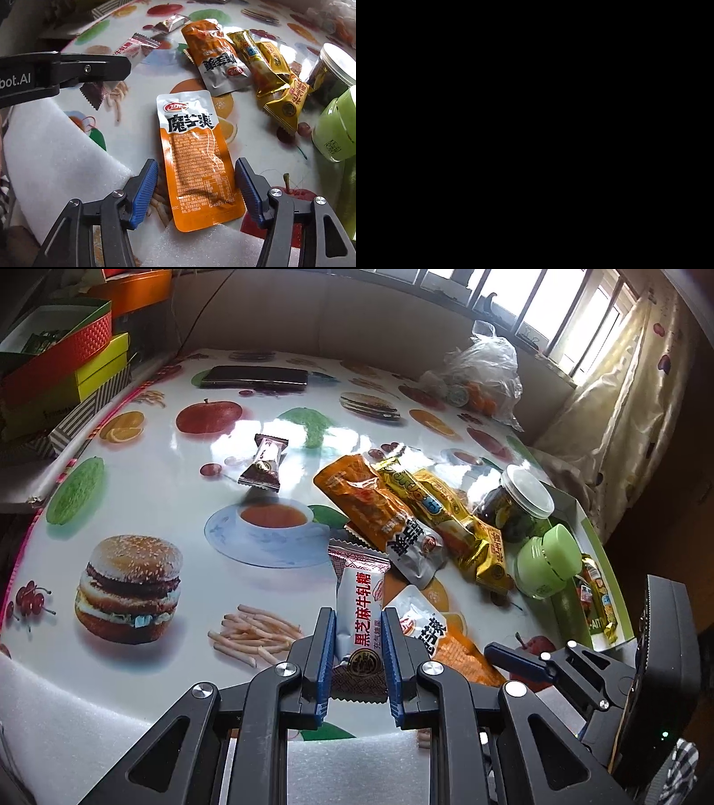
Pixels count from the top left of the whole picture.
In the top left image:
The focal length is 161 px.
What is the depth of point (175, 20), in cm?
23.1
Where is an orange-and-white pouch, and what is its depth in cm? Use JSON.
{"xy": [195, 151], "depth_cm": 12.3}
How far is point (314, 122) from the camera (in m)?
0.142
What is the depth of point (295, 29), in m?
0.270
